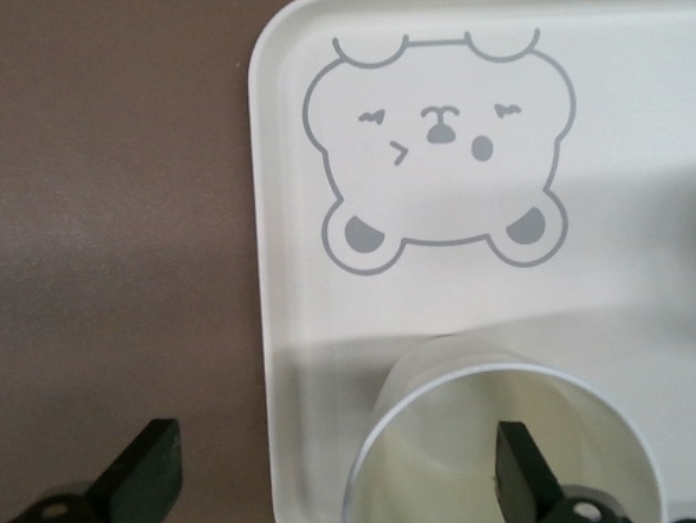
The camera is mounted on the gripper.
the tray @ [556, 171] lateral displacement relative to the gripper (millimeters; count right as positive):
+81
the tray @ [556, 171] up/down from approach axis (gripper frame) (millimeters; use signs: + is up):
+87
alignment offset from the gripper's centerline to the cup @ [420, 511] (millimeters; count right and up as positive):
(+28, -33)
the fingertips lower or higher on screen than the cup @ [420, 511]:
higher
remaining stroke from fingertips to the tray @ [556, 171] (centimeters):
5.0
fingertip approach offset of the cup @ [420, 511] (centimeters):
2.1
